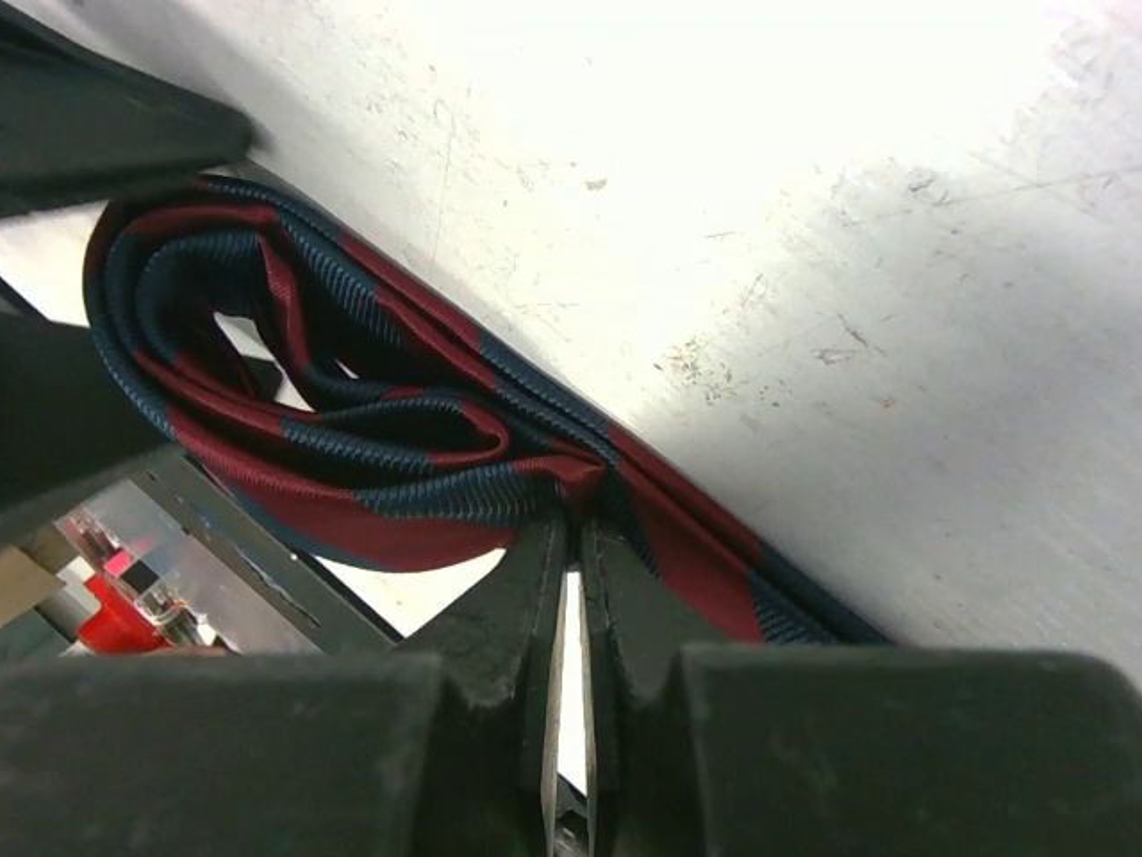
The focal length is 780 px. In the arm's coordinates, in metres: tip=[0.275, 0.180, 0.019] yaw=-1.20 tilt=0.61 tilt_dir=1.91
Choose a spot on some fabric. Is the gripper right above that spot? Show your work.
Fabric: at (445, 445)
Spot straight below the gripper: (592, 499)
Error right in the picture ≈ -0.022 m
Error up in the picture ≈ 0.015 m
Picture right, in the arm's axes = (cos(yaw), sin(yaw)) = (cos(-1.20), sin(-1.20)) = (0.362, -0.932)
Picture up, in the arm's axes = (-sin(yaw), cos(yaw)) = (0.932, 0.362)
Move = error right * picture right + error up * picture up = -0.022 * (0.362, -0.932) + 0.015 * (0.932, 0.362) = (0.006, 0.026) m
Target = tip + move = (0.275, 0.180) + (0.006, 0.026) = (0.281, 0.206) m
Distance to move = sqrt(0.006^2 + 0.026^2) = 0.027 m
Lined up (within 0.02 m)? 0.027 >= 0.02, so no
